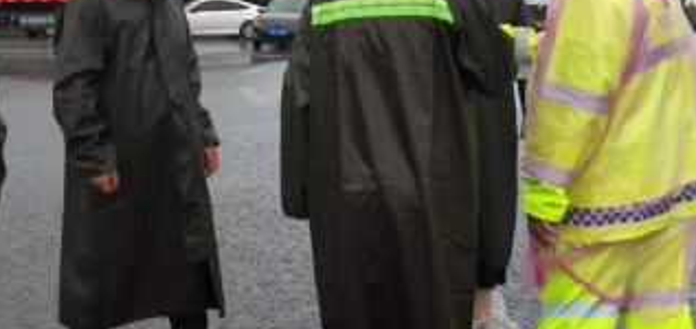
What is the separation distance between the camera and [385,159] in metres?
3.33

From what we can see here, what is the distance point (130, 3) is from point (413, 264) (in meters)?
1.53

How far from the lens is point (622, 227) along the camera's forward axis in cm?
351

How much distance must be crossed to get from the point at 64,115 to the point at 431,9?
1.41 meters

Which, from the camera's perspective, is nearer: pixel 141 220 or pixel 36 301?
pixel 141 220

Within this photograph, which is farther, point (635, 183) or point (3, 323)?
point (3, 323)

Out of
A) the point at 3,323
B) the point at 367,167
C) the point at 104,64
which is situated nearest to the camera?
the point at 367,167

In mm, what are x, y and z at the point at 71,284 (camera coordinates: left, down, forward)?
(983, 425, 4161)

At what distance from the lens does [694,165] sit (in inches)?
143

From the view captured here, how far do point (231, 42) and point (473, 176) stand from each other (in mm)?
30274

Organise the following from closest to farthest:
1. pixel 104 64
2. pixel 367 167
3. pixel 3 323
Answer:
pixel 367 167, pixel 104 64, pixel 3 323

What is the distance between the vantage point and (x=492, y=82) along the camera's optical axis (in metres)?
3.54

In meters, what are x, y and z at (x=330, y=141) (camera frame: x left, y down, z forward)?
(0.05, -0.07, 3.40)

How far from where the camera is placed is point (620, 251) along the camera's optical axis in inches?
141

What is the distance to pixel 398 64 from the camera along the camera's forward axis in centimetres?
335

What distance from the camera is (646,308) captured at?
3.60 m

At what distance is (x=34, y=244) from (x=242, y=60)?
1733 cm

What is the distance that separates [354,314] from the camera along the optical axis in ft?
11.1

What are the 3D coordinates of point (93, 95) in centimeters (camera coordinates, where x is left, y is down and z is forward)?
(89, -24, 408)

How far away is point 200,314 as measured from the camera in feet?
14.3

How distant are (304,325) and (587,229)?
2083 millimetres

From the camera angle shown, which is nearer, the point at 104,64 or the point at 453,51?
the point at 453,51

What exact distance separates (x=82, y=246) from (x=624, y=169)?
189 cm
